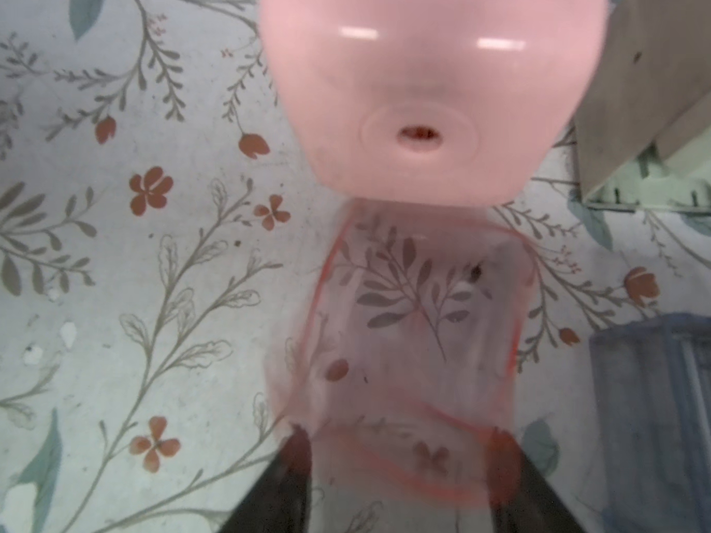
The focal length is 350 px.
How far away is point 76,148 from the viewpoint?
14.5 centimetres

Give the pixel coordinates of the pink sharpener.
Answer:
(429, 73)

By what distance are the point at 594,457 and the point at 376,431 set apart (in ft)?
0.219

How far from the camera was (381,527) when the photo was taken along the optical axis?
103mm

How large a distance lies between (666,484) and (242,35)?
21.1 centimetres

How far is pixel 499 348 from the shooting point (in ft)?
0.356

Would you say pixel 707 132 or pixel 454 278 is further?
pixel 454 278

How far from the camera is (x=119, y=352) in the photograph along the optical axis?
0.125 metres

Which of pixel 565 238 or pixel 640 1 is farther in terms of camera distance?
pixel 565 238

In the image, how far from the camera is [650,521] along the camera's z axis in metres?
0.091

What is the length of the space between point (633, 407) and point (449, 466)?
0.060m

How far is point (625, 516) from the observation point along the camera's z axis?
9.3 cm

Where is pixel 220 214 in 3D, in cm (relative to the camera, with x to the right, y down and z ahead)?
(-4.7, -1.8, 13.2)

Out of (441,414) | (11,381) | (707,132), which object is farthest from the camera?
(11,381)

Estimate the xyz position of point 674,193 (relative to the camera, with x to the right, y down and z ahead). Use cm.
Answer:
(11.3, -2.4, 10.9)

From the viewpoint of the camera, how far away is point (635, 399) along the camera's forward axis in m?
0.099

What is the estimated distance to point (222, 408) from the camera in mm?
116

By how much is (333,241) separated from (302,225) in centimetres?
1.3
